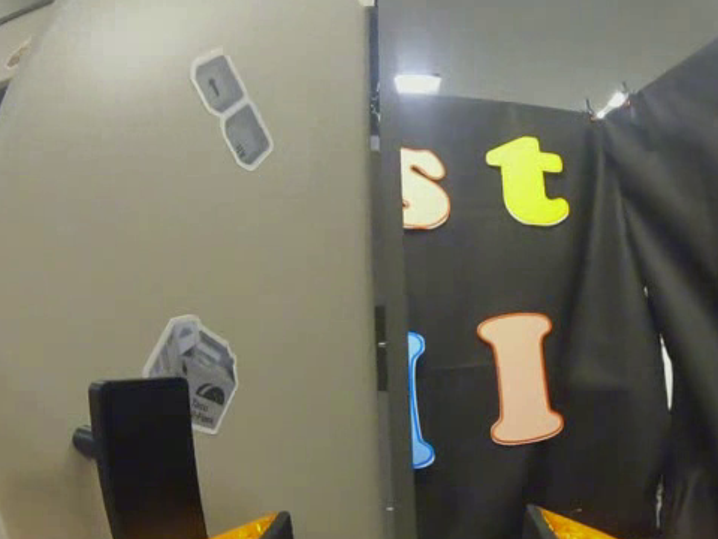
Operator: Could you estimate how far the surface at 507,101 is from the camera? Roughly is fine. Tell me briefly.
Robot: Estimated at 1301 mm.
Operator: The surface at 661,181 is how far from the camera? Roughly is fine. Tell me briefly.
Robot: Somewhere near 926 mm.
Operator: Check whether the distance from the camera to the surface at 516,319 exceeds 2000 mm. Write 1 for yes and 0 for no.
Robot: 0
